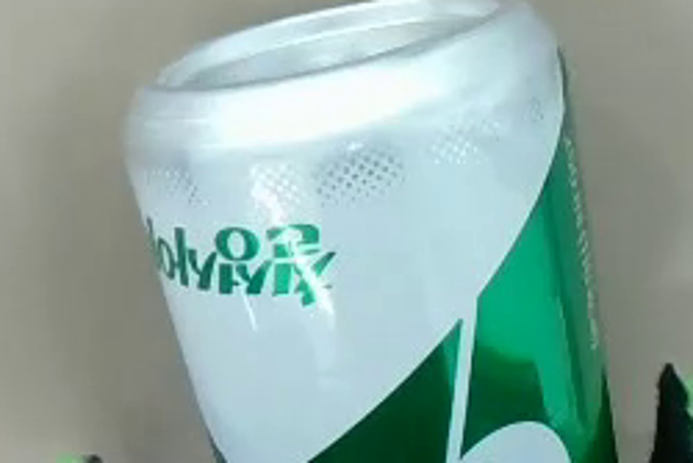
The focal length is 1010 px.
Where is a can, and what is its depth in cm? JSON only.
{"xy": [392, 447], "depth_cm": 10.1}
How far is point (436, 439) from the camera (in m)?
0.101
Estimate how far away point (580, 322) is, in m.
0.109
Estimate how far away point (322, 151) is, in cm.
9.4
